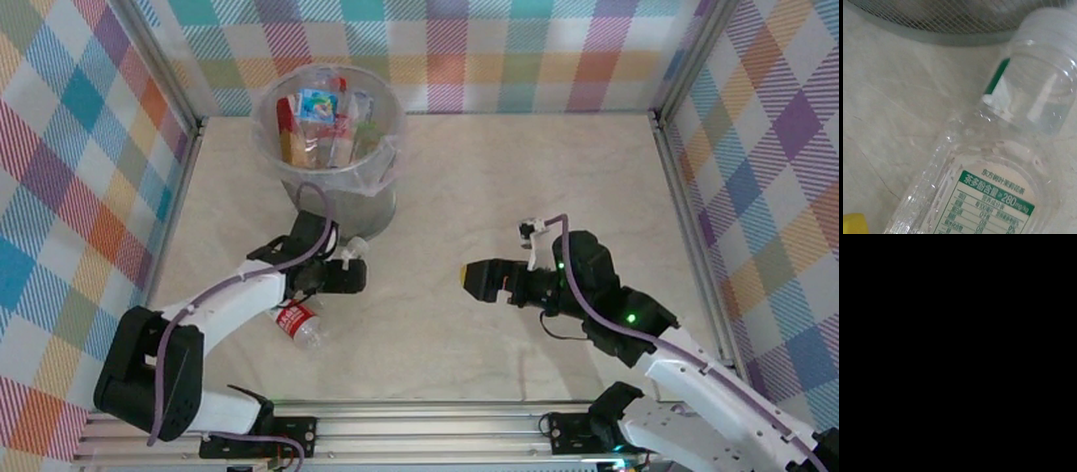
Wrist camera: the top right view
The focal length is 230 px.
Q1. Depth of the green-labelled bottle near column 988, row 202 from the viewer?
A1. The camera is 13.7 centimeters from the green-labelled bottle near column 988, row 202.

Q2. How far do you have to raise or lower the gripper, in its own frame, to point straight at the bin near column 913, row 14?
A2. About 7.9 centimeters up.

Q3. how much left or right till im lined up with the bin near column 913, row 14
A3. 3.3 centimeters left.

Q4. How far does the hand have to reach forward to get level with the bin near column 913, row 14?
A4. 5.8 centimeters or so.

